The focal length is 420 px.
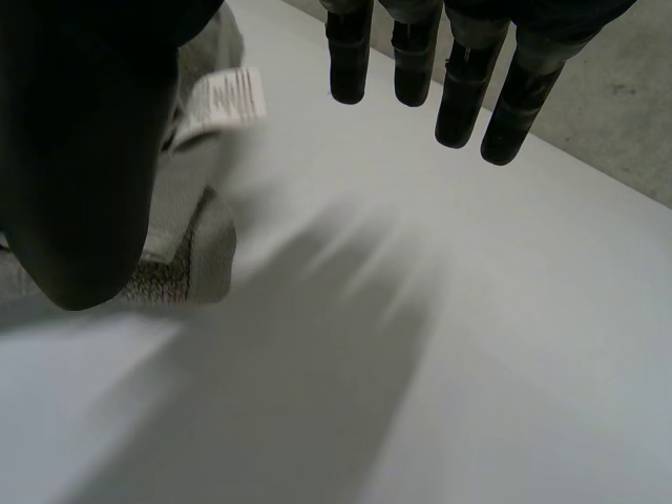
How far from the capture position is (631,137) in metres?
0.60

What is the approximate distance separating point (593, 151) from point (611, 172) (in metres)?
0.04

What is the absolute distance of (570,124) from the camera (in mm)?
625

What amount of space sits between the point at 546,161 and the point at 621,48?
7.28 inches

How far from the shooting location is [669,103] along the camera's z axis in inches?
22.13

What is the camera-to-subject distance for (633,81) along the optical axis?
56.8 centimetres

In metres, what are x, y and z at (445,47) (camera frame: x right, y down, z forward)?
(0.180, -0.318, 0.652)

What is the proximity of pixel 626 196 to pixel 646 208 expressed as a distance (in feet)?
0.10

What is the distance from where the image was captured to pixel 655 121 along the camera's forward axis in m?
0.58

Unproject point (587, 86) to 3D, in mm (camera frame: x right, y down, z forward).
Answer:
(370, -235, 595)

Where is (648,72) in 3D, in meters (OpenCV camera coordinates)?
(0.430, -0.239, 0.558)

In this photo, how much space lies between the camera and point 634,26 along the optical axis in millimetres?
543

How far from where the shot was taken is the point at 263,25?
1.865 ft

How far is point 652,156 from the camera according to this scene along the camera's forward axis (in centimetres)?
59.7

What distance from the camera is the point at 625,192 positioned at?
0.59 meters
